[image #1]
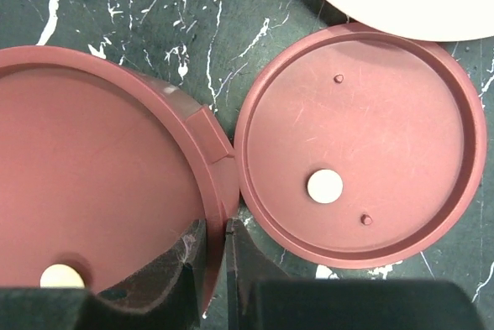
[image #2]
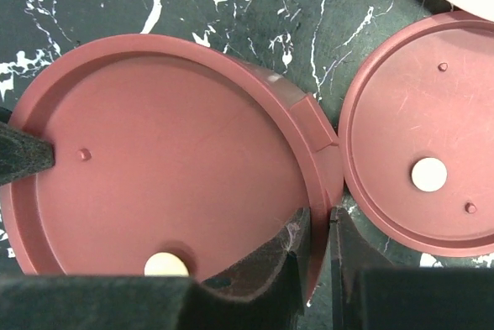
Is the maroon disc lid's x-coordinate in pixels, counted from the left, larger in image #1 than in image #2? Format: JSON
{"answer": "no"}
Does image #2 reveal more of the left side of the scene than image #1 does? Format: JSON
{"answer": "yes"}
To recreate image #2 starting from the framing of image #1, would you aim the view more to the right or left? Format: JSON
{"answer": "left"}
